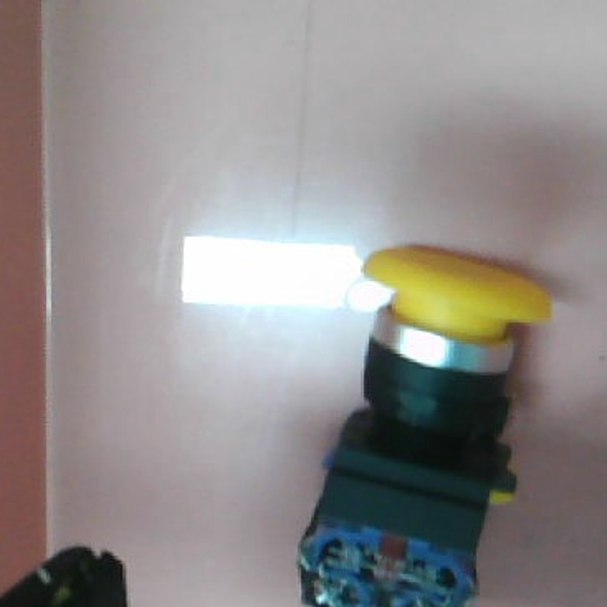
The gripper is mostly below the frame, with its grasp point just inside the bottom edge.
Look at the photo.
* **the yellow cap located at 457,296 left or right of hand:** right
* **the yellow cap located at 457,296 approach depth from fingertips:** 0.05 meters
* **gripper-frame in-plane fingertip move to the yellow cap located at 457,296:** 0.01 meters to the right / 0.03 meters up
